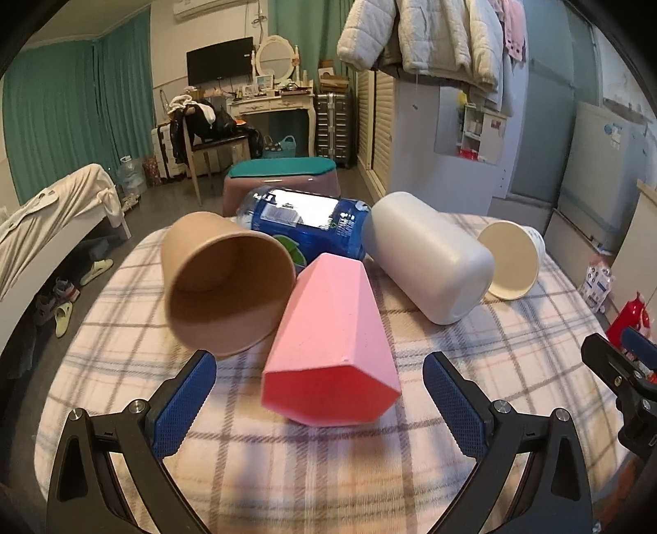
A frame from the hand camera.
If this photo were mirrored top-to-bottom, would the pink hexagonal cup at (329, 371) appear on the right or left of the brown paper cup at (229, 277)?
right

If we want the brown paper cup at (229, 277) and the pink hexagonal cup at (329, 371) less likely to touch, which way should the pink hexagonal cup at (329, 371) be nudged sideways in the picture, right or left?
right

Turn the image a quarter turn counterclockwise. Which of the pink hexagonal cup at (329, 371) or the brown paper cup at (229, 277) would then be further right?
the pink hexagonal cup

